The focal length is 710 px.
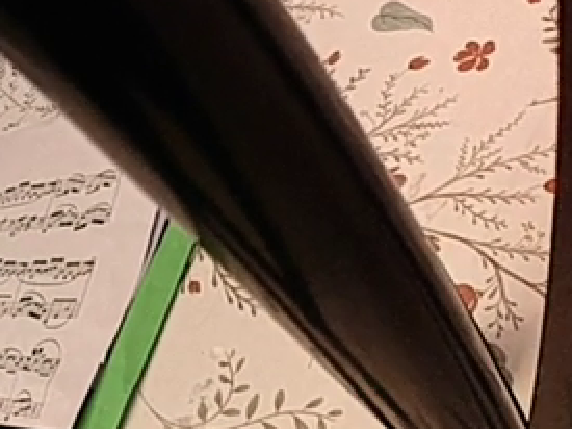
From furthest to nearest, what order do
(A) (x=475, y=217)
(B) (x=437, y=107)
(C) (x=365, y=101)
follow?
(C) (x=365, y=101) → (B) (x=437, y=107) → (A) (x=475, y=217)

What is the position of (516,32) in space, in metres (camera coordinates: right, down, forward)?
(0.089, -0.068, 0.254)

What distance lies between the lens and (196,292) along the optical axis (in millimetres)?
262

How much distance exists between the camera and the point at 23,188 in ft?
1.16

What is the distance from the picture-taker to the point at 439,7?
0.927 ft

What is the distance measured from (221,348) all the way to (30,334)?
0.335ft

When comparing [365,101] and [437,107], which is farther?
[365,101]

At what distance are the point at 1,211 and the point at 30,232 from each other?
0.04m

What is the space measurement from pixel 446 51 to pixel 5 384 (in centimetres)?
22.8

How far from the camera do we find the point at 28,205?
0.34 meters

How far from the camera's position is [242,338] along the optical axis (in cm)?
24.0

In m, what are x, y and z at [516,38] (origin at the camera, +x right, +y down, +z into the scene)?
(0.088, -0.065, 0.252)

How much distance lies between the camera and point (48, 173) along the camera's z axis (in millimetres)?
350

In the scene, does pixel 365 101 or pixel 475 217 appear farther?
pixel 365 101

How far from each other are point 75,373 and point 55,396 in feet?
0.04

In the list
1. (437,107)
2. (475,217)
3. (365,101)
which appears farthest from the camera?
(365,101)

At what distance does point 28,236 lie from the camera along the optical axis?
1.086 feet

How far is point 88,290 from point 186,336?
0.06 m

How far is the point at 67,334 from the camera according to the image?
28.1 centimetres

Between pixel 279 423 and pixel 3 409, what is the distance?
0.13 metres

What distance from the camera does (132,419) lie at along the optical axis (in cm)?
24.3

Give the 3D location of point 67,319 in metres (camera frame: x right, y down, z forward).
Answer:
(-0.091, 0.044, 0.286)
